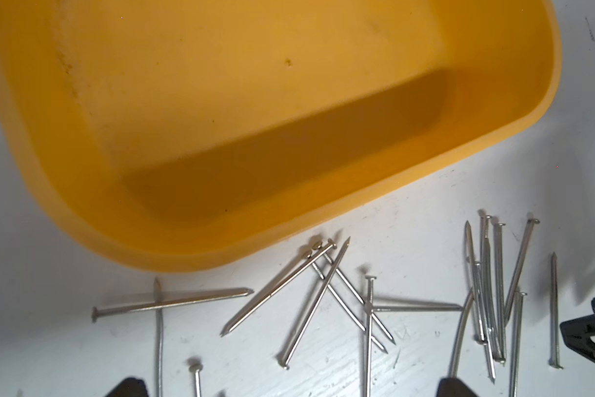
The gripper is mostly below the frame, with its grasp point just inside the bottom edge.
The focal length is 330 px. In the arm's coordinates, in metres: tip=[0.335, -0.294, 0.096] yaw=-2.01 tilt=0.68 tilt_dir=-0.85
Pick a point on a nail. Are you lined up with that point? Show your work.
Nail: pixel (250, 308)
Going straight down, the gripper lands at: (248, 331)
Offset right in the picture ≈ 0.000 m
Offset up in the picture ≈ 0.011 m
Picture right, in the arm's axes = (cos(yaw), sin(yaw)) = (cos(-2.01), sin(-2.01)) = (-0.425, -0.905)
Picture up, in the arm's axes = (-sin(yaw), cos(yaw)) = (0.905, -0.425)
Move = offset right × picture right + offset up × picture up = 0.000 × (-0.425, -0.905) + 0.011 × (0.905, -0.425) = (0.010, -0.005) m
New position = tip + move = (0.335, -0.294) + (0.010, -0.005) = (0.345, -0.299) m
Length of the move = √(0.010² + (-0.005)²) = 0.011 m
Lined up (within 0.02 m)? 0.011 < 0.02, so yes
